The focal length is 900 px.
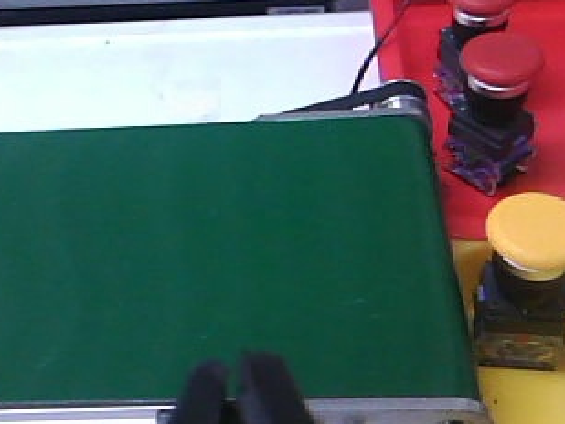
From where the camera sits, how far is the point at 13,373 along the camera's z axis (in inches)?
12.60

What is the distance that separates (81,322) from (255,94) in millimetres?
240

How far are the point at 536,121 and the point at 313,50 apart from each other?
145 mm

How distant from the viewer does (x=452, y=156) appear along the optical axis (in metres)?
0.47

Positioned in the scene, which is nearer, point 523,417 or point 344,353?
point 344,353

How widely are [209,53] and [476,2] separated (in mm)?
184

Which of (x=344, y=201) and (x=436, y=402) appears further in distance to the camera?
(x=344, y=201)

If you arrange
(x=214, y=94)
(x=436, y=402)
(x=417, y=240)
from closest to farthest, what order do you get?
1. (x=436, y=402)
2. (x=417, y=240)
3. (x=214, y=94)

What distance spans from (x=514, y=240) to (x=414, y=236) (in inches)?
1.48

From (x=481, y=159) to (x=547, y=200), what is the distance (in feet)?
0.32

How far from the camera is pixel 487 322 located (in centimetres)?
37.6

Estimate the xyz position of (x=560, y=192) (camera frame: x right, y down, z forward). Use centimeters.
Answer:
(13.9, -1.0, 46.3)

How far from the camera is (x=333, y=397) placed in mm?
308

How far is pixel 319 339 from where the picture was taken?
0.33m

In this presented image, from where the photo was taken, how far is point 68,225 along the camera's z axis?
1.212ft

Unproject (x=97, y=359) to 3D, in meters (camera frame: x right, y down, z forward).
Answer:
(-0.067, 0.053, 0.323)

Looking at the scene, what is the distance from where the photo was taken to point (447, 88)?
0.51m

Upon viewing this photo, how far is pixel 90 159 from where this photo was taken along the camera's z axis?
39.7 cm

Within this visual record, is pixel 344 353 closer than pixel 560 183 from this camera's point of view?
Yes

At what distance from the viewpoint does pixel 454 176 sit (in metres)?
0.47

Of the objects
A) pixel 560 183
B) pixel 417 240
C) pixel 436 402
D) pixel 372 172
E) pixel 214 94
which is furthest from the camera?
pixel 214 94

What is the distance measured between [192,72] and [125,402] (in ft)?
0.95

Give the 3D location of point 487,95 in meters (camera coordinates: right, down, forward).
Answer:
(0.096, -0.054, 0.427)
